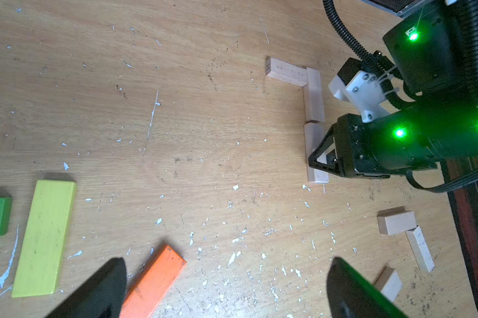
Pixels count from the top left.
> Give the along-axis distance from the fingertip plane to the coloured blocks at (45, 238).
7.4 centimeters
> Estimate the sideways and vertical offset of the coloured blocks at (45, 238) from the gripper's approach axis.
left 15.4 centimeters / down 6.7 centimeters
